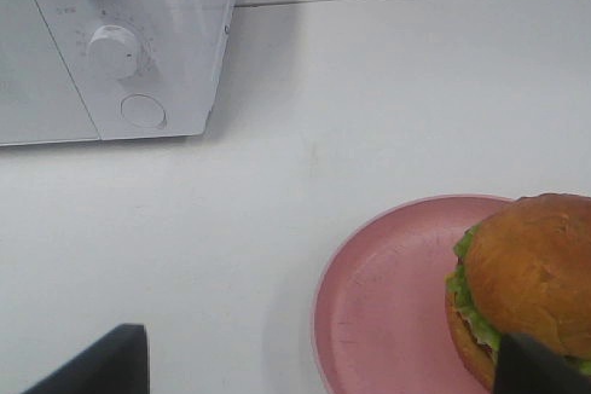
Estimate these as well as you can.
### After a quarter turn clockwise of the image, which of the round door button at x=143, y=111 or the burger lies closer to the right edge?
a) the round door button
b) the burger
a

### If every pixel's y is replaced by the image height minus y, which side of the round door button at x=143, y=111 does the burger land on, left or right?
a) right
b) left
a

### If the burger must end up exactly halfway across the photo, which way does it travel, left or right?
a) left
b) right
a

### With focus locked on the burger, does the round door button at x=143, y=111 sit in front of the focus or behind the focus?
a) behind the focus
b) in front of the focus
a

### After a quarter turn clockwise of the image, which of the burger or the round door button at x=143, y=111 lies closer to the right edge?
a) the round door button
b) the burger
a

